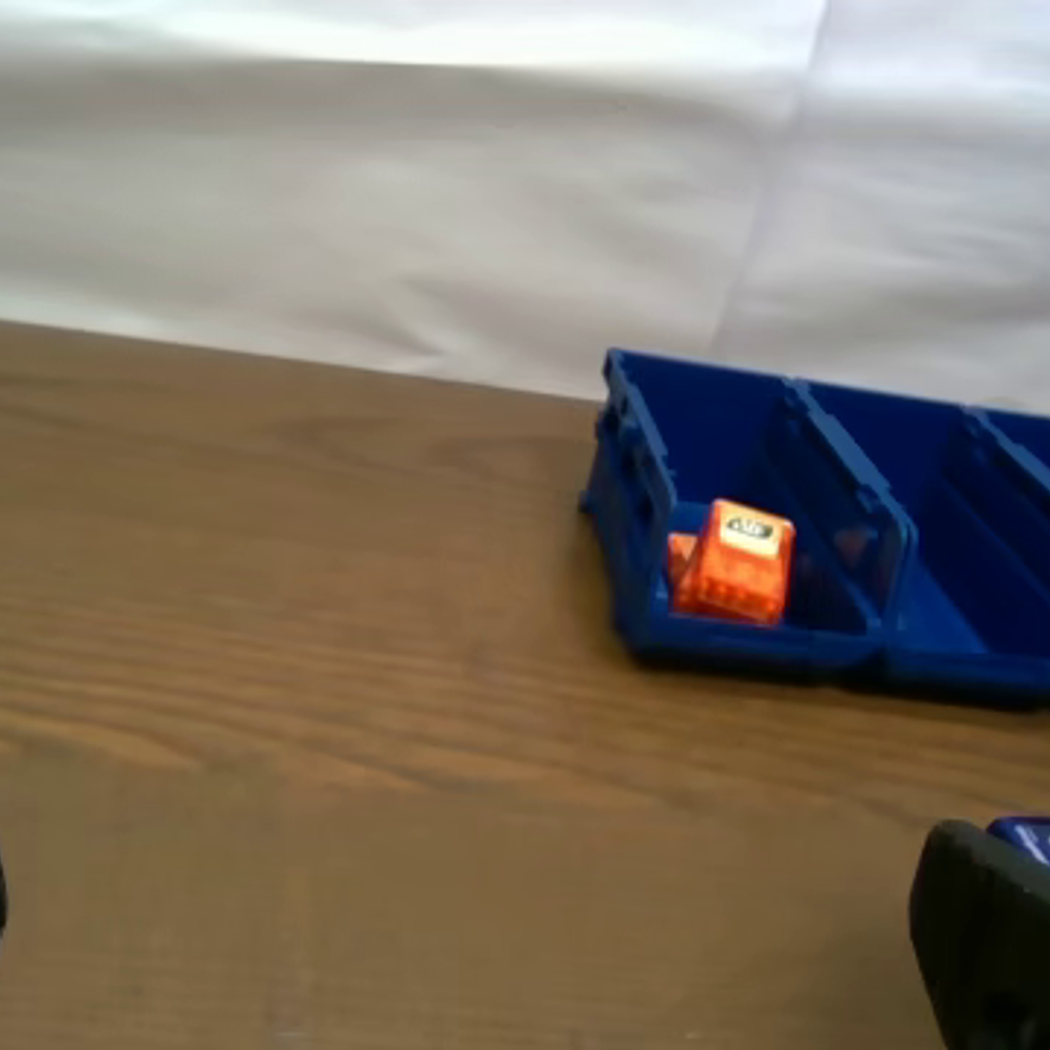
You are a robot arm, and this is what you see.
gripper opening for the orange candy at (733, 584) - 4.1 cm
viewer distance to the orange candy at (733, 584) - 38.5 cm
